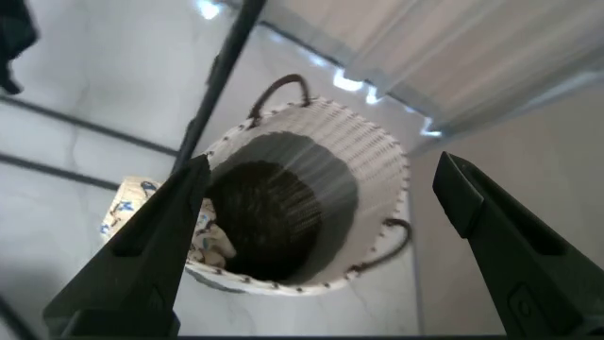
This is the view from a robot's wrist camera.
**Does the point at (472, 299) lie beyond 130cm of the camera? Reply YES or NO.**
NO

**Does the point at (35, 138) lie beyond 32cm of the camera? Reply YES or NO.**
YES

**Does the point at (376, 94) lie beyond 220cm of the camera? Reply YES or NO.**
NO

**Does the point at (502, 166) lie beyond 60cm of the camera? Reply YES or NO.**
YES

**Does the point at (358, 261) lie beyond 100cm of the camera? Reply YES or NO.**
NO

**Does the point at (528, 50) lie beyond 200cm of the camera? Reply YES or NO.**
NO

